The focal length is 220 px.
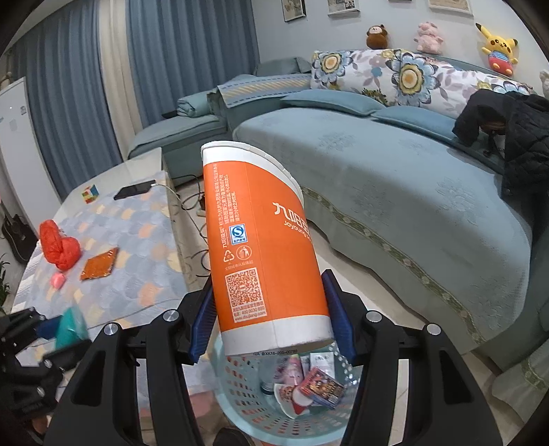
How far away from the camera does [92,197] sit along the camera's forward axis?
0.664 meters

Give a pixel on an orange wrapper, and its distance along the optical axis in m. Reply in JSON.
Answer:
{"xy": [99, 264], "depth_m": 0.346}

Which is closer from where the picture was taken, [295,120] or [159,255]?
[159,255]

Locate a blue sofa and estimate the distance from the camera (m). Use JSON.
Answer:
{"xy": [396, 191], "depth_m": 0.477}

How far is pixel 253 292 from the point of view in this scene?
85mm

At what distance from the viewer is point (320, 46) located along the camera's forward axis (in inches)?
51.42

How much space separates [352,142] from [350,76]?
2.180ft

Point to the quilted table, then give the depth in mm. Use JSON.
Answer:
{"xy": [134, 261], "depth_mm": 355}

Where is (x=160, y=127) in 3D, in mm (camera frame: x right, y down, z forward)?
(-932, -783, 1455)

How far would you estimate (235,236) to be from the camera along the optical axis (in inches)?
3.81

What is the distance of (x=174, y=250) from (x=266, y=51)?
252.3 centimetres

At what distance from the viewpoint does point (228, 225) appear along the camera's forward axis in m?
0.100

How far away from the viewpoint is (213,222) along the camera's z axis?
0.339 ft

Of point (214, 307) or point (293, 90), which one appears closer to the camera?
point (214, 307)

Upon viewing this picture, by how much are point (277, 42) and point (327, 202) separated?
6.721ft

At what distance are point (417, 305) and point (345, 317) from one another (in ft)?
2.127

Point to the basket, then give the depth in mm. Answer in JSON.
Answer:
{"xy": [239, 383], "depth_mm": 296}

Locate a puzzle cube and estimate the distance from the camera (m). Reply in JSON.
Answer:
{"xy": [90, 193], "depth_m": 0.649}

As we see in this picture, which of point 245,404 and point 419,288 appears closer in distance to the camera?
point 245,404

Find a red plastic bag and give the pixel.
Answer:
(60,247)

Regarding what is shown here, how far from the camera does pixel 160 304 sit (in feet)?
0.904

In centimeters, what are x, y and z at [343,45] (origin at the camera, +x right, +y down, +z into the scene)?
(51.9, -132.5, 113.3)

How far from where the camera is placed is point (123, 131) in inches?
67.69
